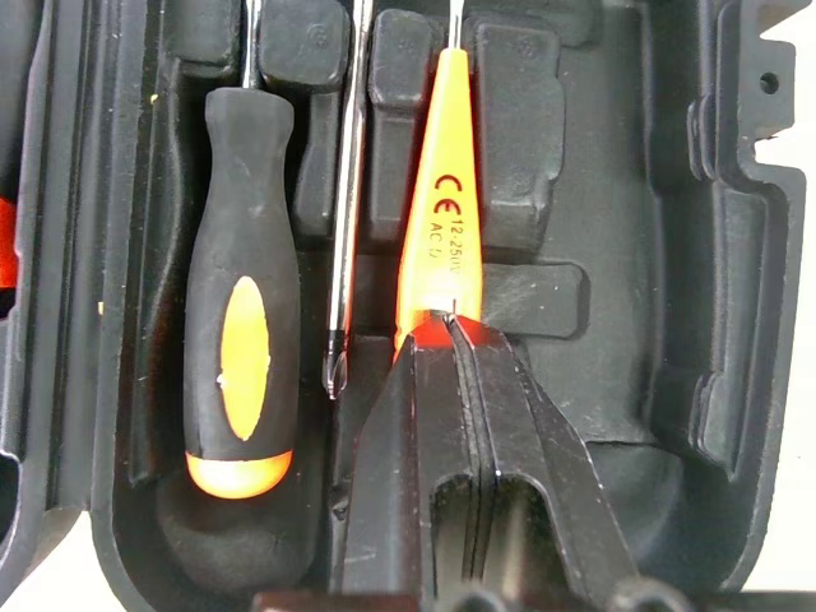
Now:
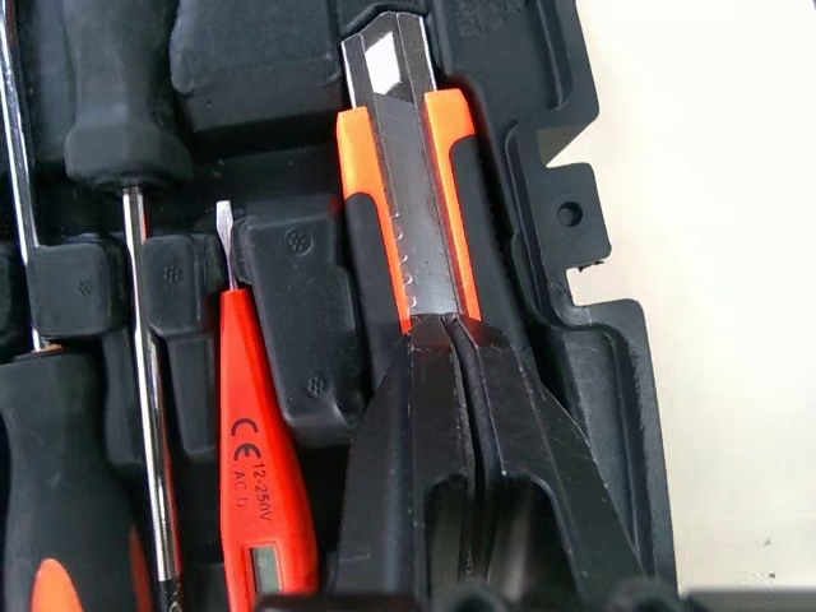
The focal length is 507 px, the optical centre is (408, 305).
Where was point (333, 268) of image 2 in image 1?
[554, 81]
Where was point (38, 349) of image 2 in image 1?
[253, 88]
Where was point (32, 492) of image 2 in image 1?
[234, 218]
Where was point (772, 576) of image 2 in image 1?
out of view
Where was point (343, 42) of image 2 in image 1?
out of view
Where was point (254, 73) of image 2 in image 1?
out of view
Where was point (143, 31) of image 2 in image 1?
out of view
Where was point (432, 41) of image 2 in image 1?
out of view
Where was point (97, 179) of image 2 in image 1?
out of view
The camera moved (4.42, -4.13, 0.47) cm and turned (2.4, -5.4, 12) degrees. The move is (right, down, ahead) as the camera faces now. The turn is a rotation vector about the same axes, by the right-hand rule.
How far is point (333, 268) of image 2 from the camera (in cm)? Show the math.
In image 1: (554, 81)
Lens distortion: small
Without the rotation = (554, 81) rotated by (-2.4, 5.4, -12) degrees = (555, 70)
Shift in x = 555 - 333 = 222 px
Pixels from centre = 555 - 408 = 147 px
Depth = (focal length * move right - pixels from centre * move ahead) / shift = (507 * 4.42 - 147 * 0.47) / 222 = (2240.94 - 69.09) / 222 = 2171.85 / 222 = 9.8 cm
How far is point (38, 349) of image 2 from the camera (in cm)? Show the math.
In image 1: (253, 88)
Lens distortion: small
Without the rotation = (253, 88) rotated by (-2.4, 5.4, -12) degrees = (268, 148)
Shift in x = 268 - 38 = 230 px
Pixels from centre = 268 - 408 = -140 px
Depth = (focal length * move right - pixels from centre * move ahead) / shift = (507 * 4.42 - (-140) * 0.47) / 230 = (2240.94 - (-65.8)) / 230 = 2306.74 / 230 = 10.0 cm
